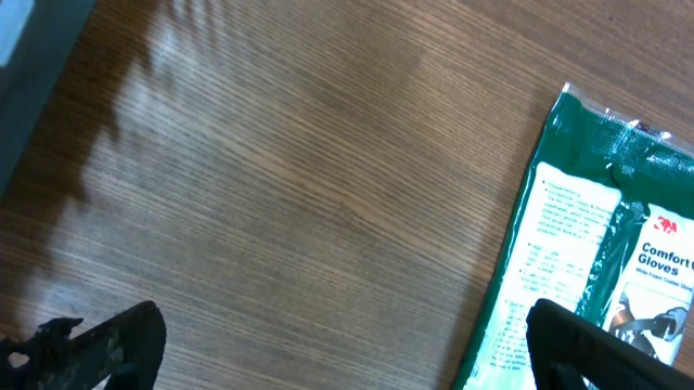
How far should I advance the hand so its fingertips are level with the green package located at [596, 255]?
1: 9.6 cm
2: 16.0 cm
1
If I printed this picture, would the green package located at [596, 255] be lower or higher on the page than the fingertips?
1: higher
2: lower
1
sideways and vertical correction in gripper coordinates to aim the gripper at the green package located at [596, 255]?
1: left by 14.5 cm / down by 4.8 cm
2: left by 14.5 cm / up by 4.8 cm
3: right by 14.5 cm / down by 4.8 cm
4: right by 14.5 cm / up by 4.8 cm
3
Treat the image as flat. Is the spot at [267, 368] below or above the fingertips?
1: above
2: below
2
